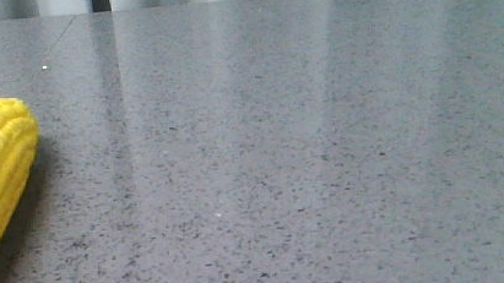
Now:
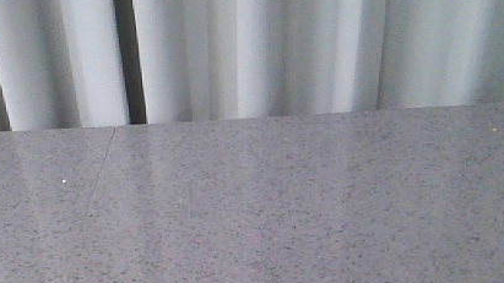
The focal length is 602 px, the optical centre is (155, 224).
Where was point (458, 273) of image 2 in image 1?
[449, 81]
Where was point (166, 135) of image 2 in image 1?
[130, 16]
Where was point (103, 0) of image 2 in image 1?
out of view
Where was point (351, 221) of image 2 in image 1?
[330, 55]
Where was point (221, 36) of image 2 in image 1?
out of view
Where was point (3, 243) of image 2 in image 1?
out of view
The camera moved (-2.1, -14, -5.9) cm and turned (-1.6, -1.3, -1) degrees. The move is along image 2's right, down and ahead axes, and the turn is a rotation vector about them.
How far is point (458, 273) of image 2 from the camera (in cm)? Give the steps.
Same point in image 1: (449, 81)
Lens distortion: small
Without the rotation = (449, 81) rotated by (1.6, 1.3, 1) degrees = (471, 67)
Parallax in y = 67 - 273 = -206 px
Pixels from centre = 67 - 224 = -157 px
Depth = (focal length * move down - pixels from centre * move ahead) / parallax = (602 * (-14) - (-157) * (-5.9)) / (-206) = (-8428 - 926.3) / (-206) = -9354.3 / (-206) = 45.4 cm
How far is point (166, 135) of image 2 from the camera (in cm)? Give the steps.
Same point in image 1: (130, 16)
Lens distortion: small
Without the rotation = (130, 16) rotated by (1.6, 1.3, 1) degrees = (147, -3)
Parallax in y = -3 - 135 = -138 px
Pixels from centre = -3 - 224 = -227 px
Depth = (focal length * move down - pixels from centre * move ahead) / parallax = (602 * (-14) - (-227) * (-5.9)) / (-138) = (-8428 - 1339.3) / (-138) = -9767.3 / (-138) = 70.8 cm
